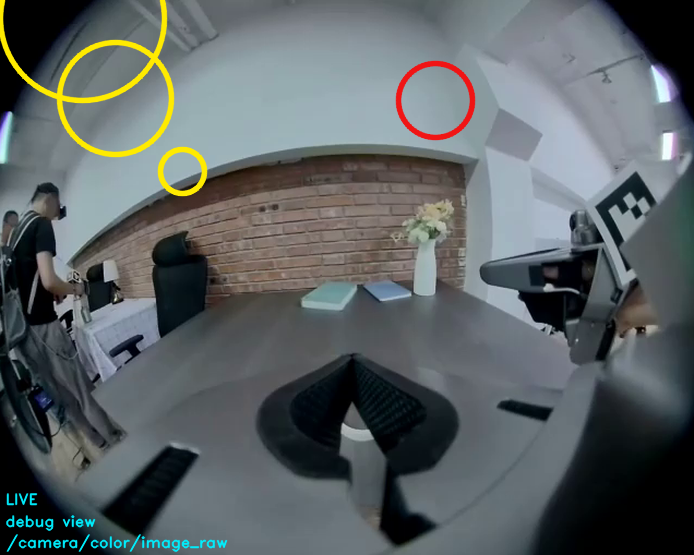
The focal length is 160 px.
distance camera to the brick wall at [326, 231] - 80.6 centimeters
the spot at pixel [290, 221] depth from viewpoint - 78.5 centimeters
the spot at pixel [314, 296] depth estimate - 66.2 centimeters
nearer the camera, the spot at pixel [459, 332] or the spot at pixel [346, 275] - The spot at pixel [459, 332]
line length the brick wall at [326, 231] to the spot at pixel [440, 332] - 65.9 centimeters
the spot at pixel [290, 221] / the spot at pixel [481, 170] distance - 104.4 centimeters
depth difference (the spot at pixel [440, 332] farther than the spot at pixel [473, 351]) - 9.7 centimeters
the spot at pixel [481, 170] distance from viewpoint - 62.6 centimeters
